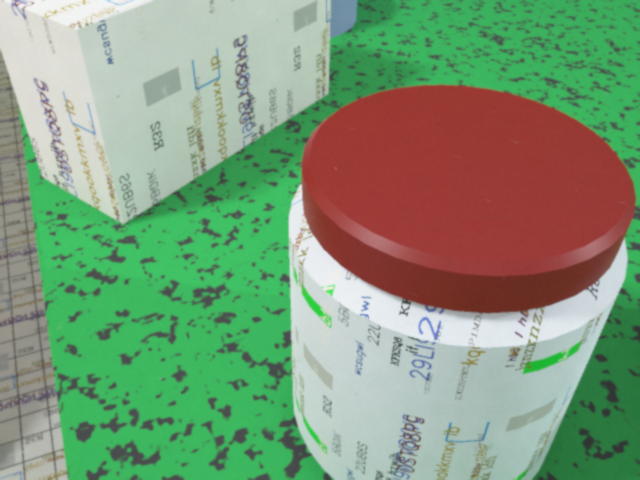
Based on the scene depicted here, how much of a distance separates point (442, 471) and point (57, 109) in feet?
0.717

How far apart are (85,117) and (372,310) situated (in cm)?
18.0

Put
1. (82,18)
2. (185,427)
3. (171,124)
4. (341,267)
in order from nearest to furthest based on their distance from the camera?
(341,267) → (185,427) → (82,18) → (171,124)

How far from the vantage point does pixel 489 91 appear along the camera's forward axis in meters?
0.187

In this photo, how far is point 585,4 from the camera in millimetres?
523

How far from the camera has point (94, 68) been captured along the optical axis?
0.253 metres

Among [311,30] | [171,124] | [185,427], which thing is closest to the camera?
[185,427]

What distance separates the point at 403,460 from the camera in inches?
6.82

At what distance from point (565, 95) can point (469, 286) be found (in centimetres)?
31.4

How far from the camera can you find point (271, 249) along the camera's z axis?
0.290 metres

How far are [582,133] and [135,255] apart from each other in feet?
0.635

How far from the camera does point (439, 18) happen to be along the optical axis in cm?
49.7

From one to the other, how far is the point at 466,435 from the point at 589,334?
0.039 metres

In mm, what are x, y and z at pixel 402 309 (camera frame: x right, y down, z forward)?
(18, 15, 143)

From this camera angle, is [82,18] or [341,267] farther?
[82,18]

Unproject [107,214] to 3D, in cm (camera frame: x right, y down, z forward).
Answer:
(-10.1, -1.2, 30.6)

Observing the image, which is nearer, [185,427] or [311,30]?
[185,427]

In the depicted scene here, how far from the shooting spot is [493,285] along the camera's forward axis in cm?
13.2

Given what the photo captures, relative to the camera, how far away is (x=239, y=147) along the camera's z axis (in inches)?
13.75

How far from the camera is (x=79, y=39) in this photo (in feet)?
0.797

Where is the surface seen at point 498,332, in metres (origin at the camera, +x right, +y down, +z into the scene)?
(0.039, 0.020, 0.140)

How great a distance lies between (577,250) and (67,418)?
0.577 feet
